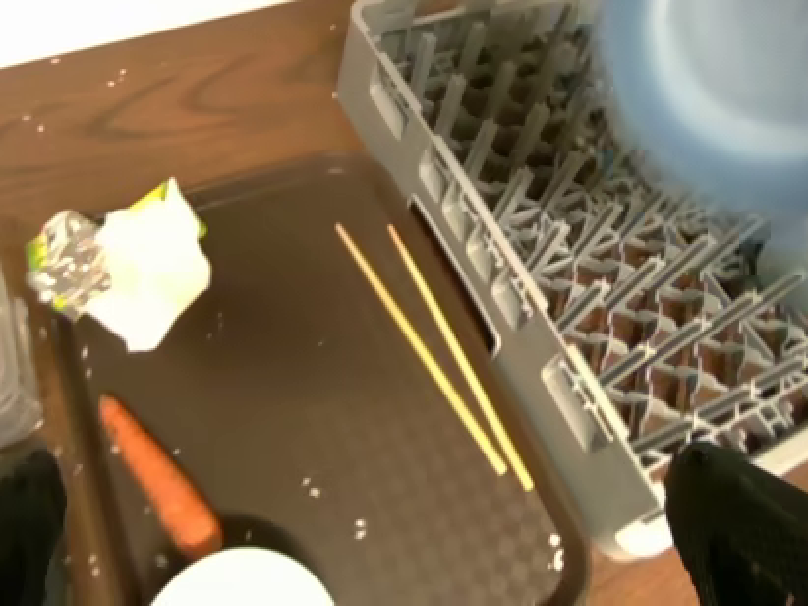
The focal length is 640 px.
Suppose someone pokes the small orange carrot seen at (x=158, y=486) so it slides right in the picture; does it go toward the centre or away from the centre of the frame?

Toward the centre.

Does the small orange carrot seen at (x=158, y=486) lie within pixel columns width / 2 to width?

No.

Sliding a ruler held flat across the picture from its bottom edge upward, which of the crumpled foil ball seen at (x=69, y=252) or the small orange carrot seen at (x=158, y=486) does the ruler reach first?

The small orange carrot.

